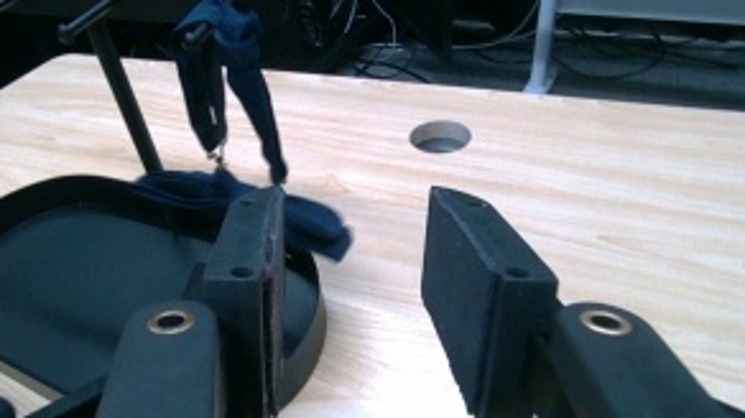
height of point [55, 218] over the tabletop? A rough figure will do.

0.00m

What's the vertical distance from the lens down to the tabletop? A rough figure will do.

0.26m

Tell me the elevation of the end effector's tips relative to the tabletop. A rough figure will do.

0.18m

